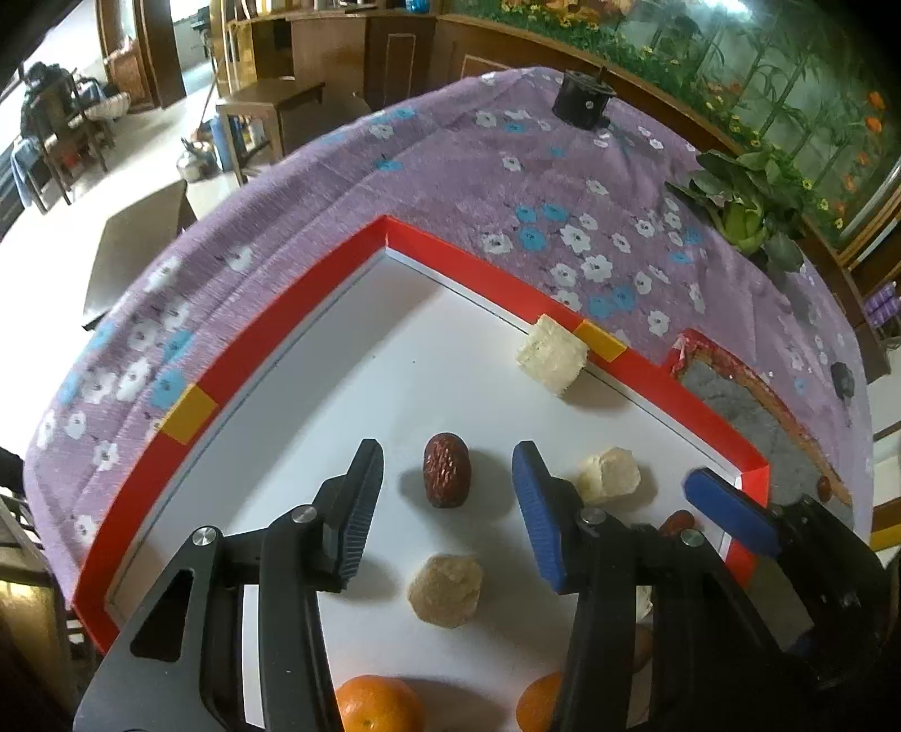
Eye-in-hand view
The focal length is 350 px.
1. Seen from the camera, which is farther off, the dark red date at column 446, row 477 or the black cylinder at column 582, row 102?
black cylinder
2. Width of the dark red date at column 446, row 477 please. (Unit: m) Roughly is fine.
0.02
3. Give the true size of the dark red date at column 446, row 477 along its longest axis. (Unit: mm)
29
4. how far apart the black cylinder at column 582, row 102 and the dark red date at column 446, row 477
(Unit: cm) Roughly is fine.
42
